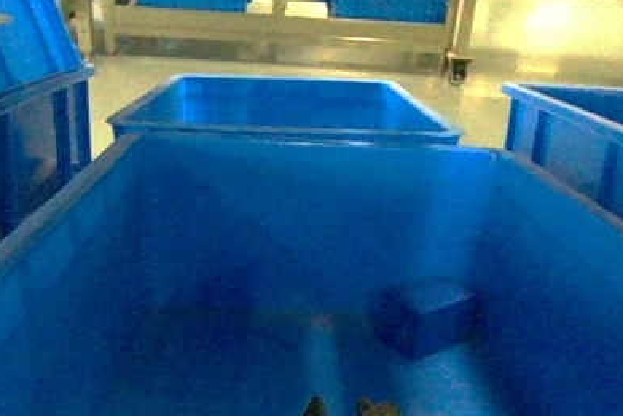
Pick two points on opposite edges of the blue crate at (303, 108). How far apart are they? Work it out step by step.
Real size ≈ 31.9 cm
Endpoints: (131, 105), (434, 112)
Size in the image = √((434 − 131)² + (112 − 105)²) = 303 px
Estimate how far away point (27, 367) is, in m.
0.290
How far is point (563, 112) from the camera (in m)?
0.748
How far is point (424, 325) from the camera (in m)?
0.504
